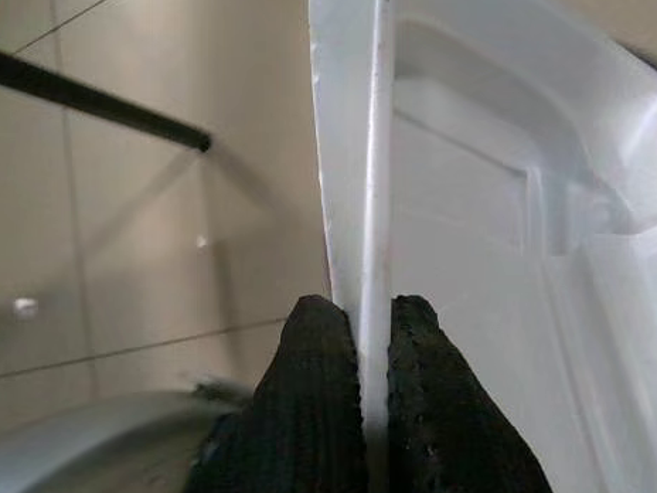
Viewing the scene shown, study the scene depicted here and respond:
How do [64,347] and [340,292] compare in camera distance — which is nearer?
[340,292]

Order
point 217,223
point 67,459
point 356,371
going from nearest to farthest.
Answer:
point 356,371 < point 67,459 < point 217,223

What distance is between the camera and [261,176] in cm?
73.2

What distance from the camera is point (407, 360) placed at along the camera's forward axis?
0.262ft

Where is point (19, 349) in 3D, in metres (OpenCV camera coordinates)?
(-0.494, 0.164, 0.889)

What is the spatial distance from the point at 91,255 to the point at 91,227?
4.3 cm

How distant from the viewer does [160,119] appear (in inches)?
28.39

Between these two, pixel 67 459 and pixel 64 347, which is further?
pixel 64 347

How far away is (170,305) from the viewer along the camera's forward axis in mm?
782

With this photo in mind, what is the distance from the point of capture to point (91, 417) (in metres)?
0.296

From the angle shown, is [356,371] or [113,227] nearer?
[356,371]

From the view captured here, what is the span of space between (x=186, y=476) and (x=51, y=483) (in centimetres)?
10.0

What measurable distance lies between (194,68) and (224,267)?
0.280m

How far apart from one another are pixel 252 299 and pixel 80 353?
1.036 feet

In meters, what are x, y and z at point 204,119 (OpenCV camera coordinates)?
(-0.168, -0.173, 0.776)

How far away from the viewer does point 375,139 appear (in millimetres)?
90

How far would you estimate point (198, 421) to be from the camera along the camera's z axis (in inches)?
13.81

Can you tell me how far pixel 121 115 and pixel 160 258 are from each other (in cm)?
21.2

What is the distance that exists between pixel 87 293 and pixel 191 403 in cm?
55.8

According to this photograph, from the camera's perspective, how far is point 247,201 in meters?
0.738

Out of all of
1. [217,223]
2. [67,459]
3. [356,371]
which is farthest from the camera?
[217,223]

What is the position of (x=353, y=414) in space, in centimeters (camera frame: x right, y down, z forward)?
(0.3, 1.9, 6.4)

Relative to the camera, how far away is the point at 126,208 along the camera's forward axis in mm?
823
